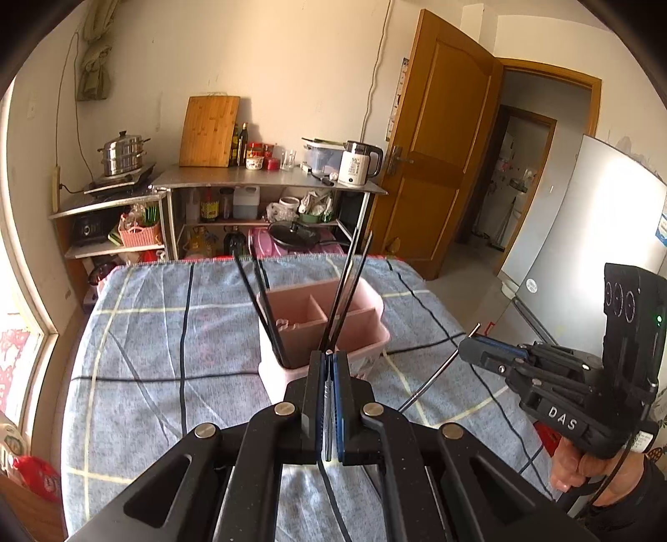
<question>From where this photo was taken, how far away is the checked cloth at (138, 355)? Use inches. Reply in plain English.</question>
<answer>The checked cloth at (138, 355) is at a depth of 12.4 inches.</answer>
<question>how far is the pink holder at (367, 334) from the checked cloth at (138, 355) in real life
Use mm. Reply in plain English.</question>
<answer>As the crow flies, the checked cloth at (138, 355) to the pink holder at (367, 334) is 361 millimetres.</answer>
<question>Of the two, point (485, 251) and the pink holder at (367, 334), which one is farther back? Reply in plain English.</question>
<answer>Of point (485, 251) and the pink holder at (367, 334), the one farther from the camera is point (485, 251).</answer>
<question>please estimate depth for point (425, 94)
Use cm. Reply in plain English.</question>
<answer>The distance from the camera to point (425, 94) is 106.1 centimetres.</answer>
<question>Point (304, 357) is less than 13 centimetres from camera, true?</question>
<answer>Nope.</answer>
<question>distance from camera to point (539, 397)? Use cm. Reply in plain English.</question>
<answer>Along the camera's viewing axis, point (539, 397) is 10.0 centimetres out.</answer>
